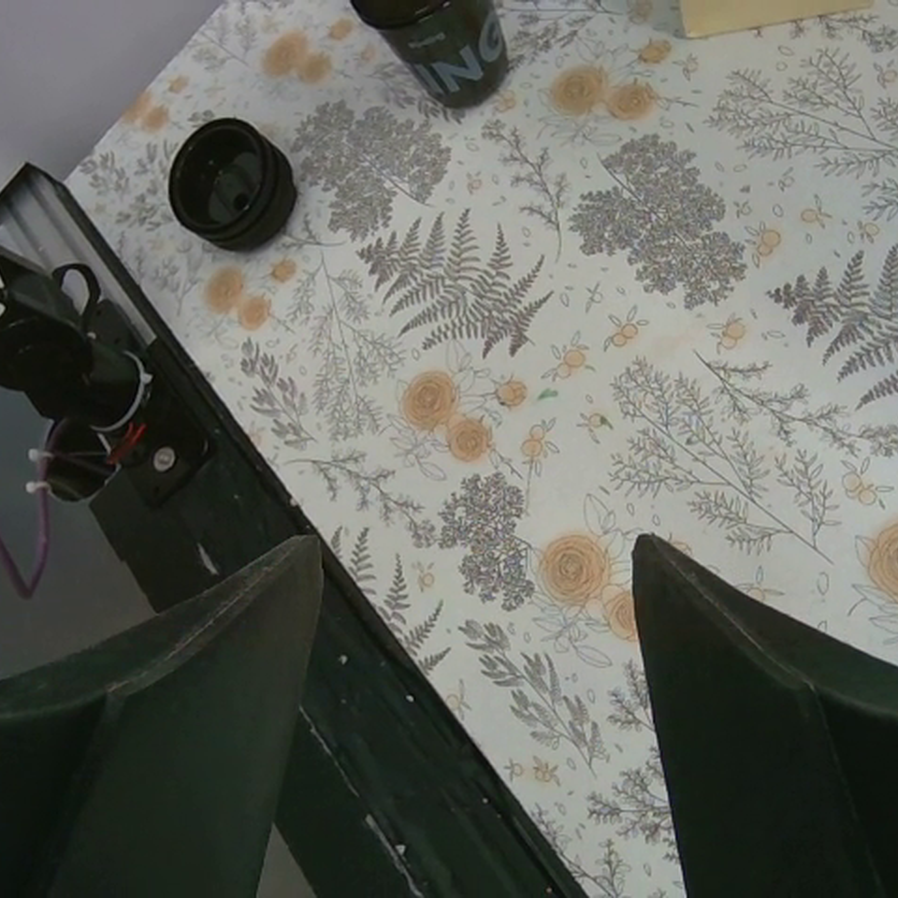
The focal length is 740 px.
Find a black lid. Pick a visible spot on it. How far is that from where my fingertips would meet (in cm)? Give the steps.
Where the fingertips would meet: pixel (474, 552), depth ≈ 14.9 cm
Black lid: pixel (232, 195), depth ≈ 55.8 cm
Forward = object depth - fingertip depth = 55.8 - 14.9 = 40.9 cm
Right of the fingertips ≈ -18.8 cm
Down from the fingertips ≈ -21.9 cm
Distance = sqrt(forward^2 + right^2 + down^2) = sqrt(40.9^2 + (-18.8)^2 + (-21.9)^2) = 50.1 cm
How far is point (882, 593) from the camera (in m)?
0.358
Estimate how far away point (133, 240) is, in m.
0.633
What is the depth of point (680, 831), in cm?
11.4
